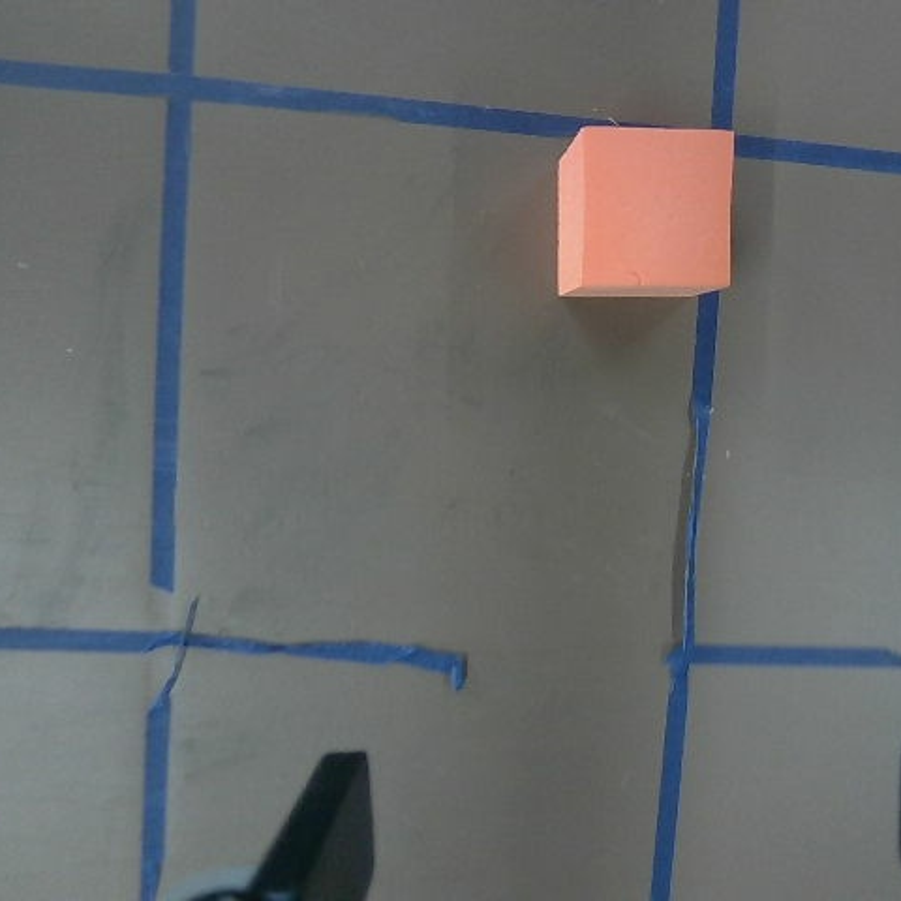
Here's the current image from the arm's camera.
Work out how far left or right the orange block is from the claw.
1.6 cm to the right
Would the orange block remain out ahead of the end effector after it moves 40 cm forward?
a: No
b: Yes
a
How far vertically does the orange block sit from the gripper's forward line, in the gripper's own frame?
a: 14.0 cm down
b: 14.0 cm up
b
